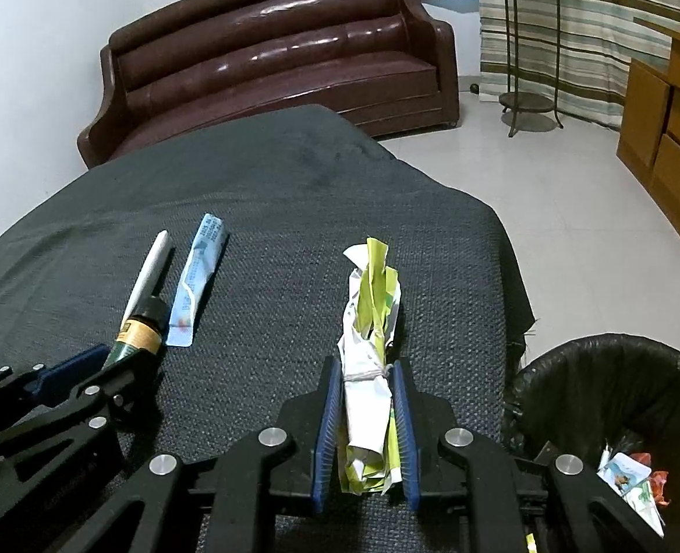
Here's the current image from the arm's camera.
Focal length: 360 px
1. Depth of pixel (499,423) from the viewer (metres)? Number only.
0.118
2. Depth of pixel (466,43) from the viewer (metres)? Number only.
1.731
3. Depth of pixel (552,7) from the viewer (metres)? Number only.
1.132
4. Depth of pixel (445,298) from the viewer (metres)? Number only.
0.163
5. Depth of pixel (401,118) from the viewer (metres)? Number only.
1.557
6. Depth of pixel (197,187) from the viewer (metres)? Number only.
0.362
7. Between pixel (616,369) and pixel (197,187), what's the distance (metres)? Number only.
0.440
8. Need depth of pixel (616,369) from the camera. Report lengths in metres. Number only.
0.223
